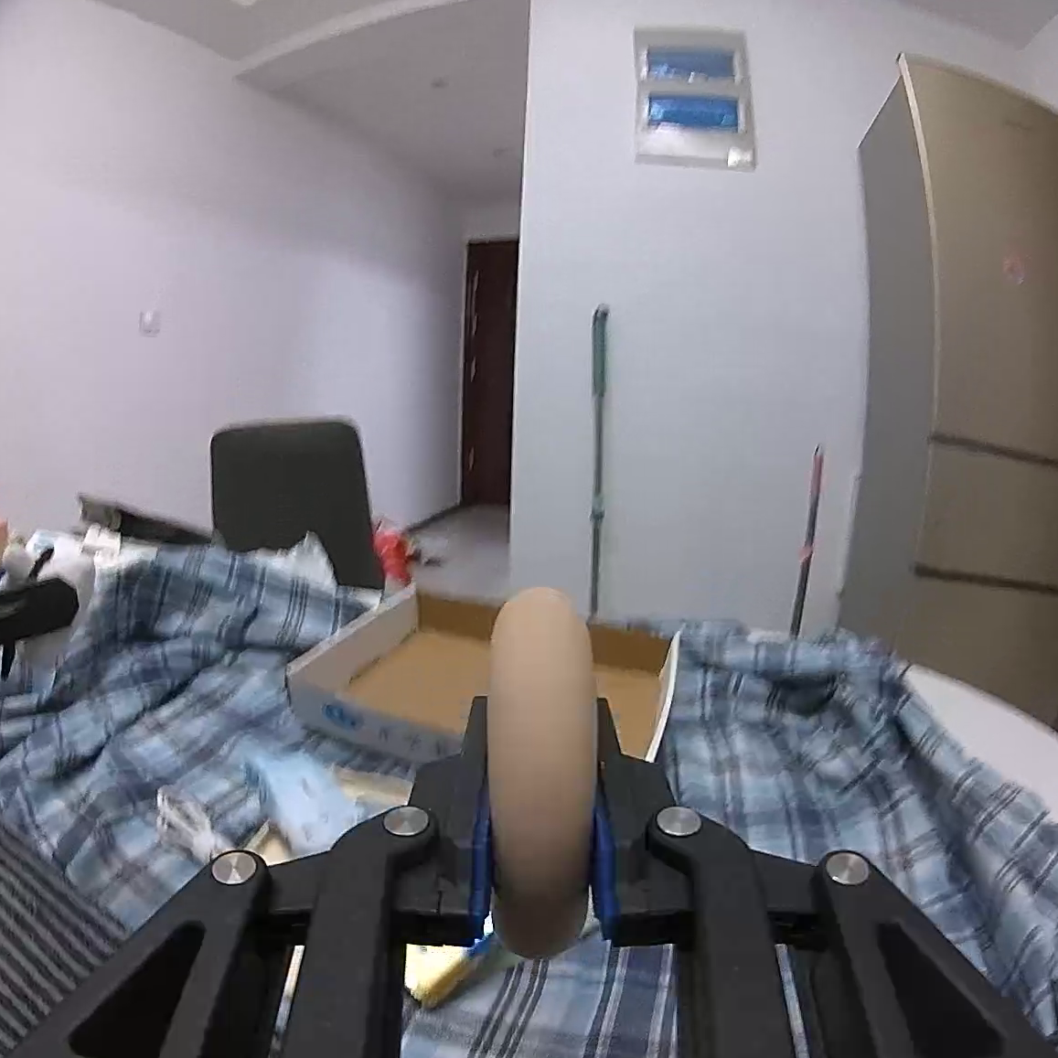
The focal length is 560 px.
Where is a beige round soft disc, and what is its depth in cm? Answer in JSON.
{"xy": [540, 690], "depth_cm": 8.5}
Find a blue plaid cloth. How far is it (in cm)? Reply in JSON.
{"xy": [809, 748], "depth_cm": 34.7}
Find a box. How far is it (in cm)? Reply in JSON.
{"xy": [393, 682], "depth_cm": 42.7}
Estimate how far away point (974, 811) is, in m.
0.215
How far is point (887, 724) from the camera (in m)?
0.307
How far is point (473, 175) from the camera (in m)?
3.097
